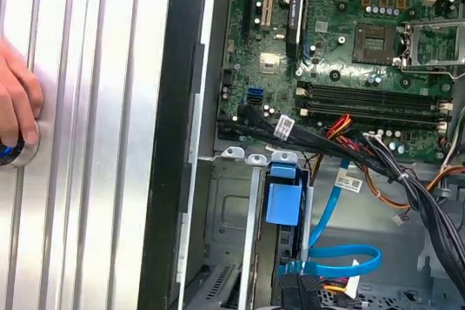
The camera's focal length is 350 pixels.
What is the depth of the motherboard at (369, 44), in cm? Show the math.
Physical span ≈ 24.3 cm
Edge pixels: (228, 28), (461, 56)
Span in pixels = sqrt((461 - 228)^2 + (56 - 28)^2) = 235 px
Distance from the camera = focal length * physical span / span in pixels = 350 * 24.3 / 235 = 36.2 cm
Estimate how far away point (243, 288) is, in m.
0.231
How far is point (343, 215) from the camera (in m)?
0.381
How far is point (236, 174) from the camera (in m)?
0.382
